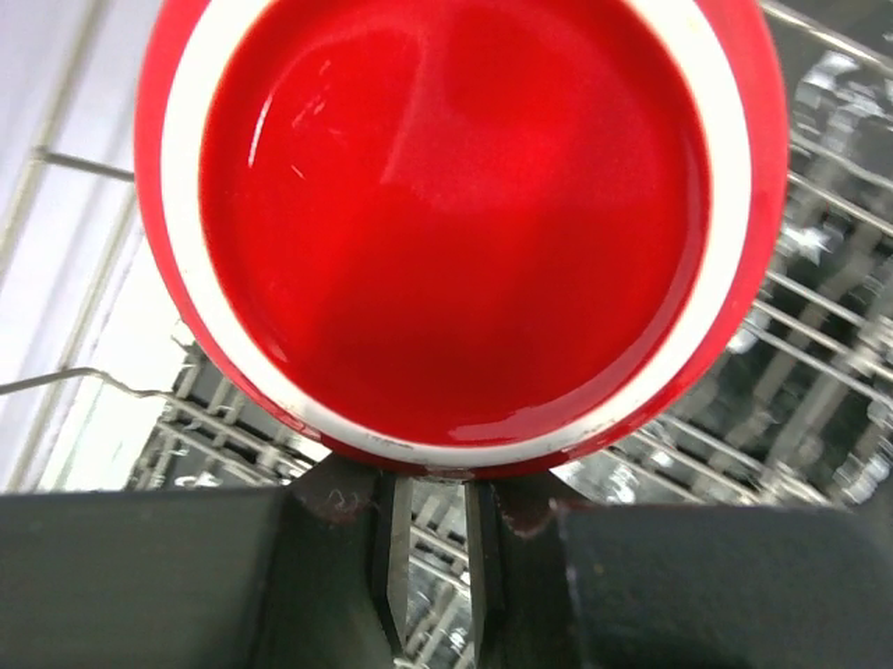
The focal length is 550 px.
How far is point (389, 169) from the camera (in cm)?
7.7
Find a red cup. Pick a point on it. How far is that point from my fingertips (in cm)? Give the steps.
Where the fingertips would meet: pixel (441, 410), depth ≈ 14.9 cm
Red cup: pixel (463, 230), depth ≈ 7.8 cm
Forward = object depth − fingertip depth = 7.8 − 14.9 = -7.1 cm
Right of the fingertips ≈ 0.4 cm
Down from the fingertips ≈ -3.5 cm
Straight-line distance = √(forward² + right² + down²) = √((-7.1)² + 0.4² + (-3.5)²) = 7.9 cm
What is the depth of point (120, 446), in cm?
29.3
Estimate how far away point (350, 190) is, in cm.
7.8
